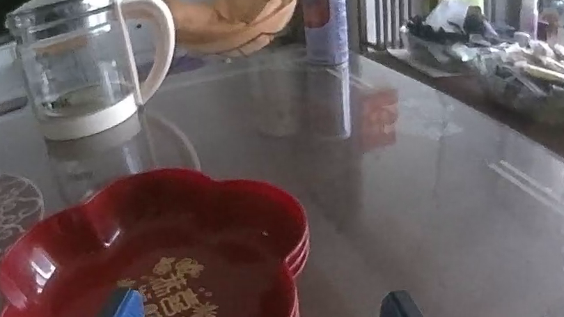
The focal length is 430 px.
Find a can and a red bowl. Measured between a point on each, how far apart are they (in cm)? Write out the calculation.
Can: pixel (322, 3), depth: about 59.0 cm
Red bowl: pixel (214, 255), depth: about 26.6 cm
Offset across the image: about 33.4 cm
Depth offset = 59.0 - 26.6 = 32.4 cm
Straight-line distance = sqrt(offset across the image^2 + depth offset^2) = sqrt(33.4^2 + 32.4^2) = 46.5 cm
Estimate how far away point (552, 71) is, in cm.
52.8
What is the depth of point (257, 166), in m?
0.401
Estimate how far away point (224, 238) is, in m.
0.271
